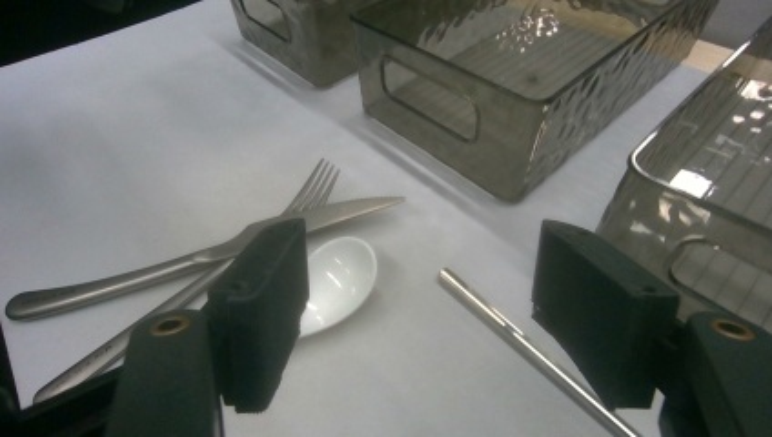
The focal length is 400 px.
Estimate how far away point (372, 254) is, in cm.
20.5
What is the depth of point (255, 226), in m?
0.242
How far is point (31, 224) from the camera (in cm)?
26.5
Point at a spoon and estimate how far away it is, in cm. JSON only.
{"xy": [341, 263], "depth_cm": 21.1}
